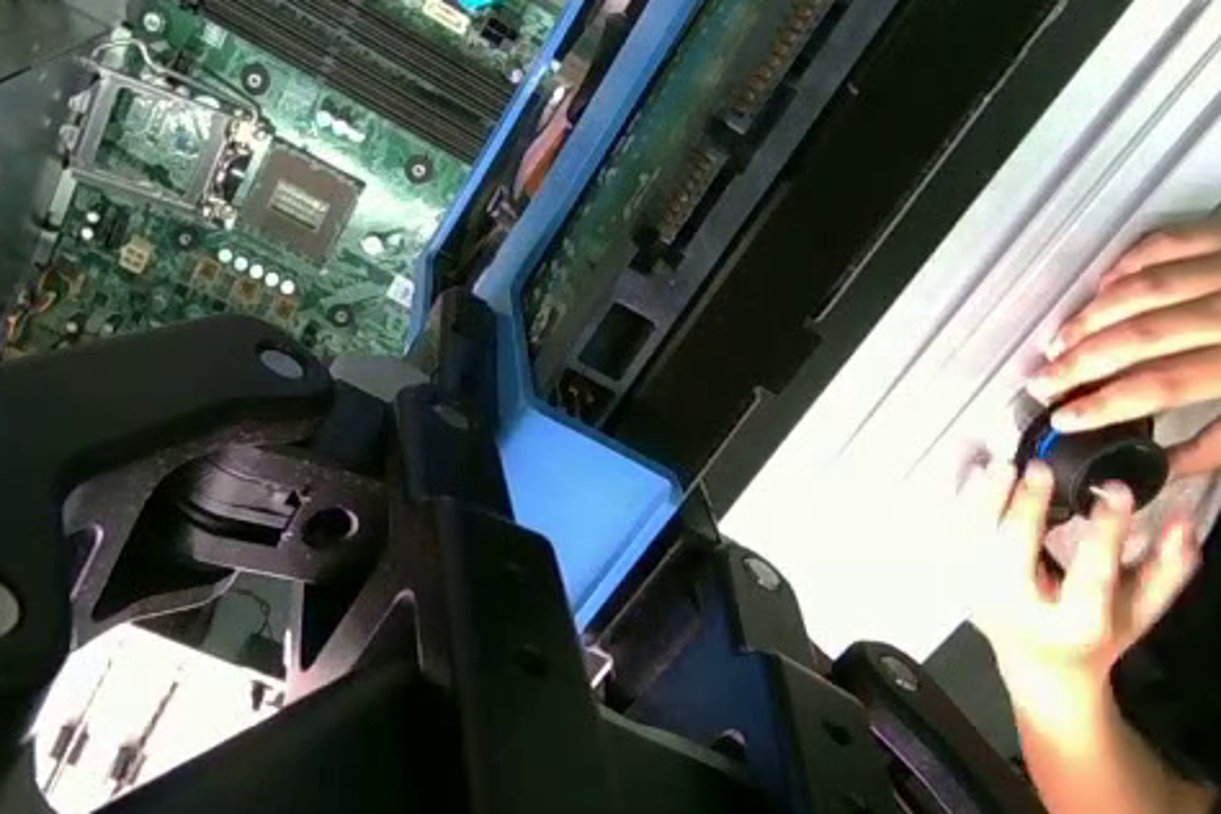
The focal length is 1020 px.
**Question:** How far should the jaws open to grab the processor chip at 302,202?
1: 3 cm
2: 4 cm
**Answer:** 2

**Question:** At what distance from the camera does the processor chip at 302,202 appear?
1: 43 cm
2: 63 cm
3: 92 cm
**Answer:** 1

